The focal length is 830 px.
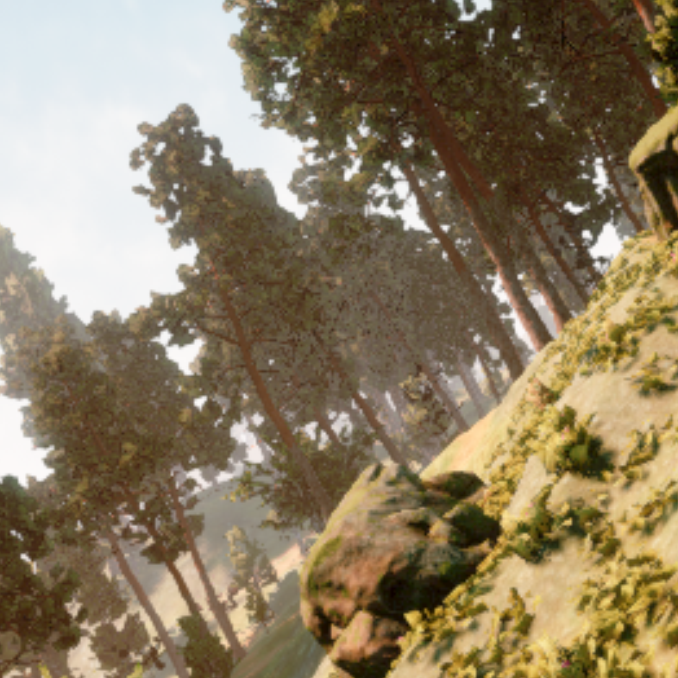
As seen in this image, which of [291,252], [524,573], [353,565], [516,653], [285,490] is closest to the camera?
[516,653]

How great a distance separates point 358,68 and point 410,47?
3085mm

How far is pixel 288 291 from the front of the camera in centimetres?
6147

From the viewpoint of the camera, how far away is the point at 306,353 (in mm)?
69382

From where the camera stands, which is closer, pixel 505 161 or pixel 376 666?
pixel 376 666

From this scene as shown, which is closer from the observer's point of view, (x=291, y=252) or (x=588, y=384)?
(x=588, y=384)

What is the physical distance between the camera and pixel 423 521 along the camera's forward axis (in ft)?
43.7

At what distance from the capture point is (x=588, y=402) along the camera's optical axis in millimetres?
12757

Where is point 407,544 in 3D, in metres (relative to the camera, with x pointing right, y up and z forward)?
(1.10, -3.00, 12.77)

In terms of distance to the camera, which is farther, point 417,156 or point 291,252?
point 291,252

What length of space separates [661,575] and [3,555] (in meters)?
37.1

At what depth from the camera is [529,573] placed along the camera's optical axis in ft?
34.7

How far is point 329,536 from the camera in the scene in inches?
530

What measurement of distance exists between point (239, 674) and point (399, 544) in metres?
48.5

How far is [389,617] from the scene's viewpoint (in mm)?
12549

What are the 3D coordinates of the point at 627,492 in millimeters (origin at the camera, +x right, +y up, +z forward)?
(3625, -1864, 10263)

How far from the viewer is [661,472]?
32.5 feet

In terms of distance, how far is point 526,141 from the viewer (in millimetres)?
52643

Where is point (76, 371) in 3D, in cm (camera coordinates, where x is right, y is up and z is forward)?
(-1664, -170, 5591)

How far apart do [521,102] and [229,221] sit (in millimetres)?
21485

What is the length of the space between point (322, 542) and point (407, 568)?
5.18 feet

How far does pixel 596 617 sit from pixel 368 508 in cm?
561

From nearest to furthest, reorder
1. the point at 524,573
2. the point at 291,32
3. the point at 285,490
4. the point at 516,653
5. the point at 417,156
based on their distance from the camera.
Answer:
the point at 516,653 → the point at 524,573 → the point at 417,156 → the point at 291,32 → the point at 285,490
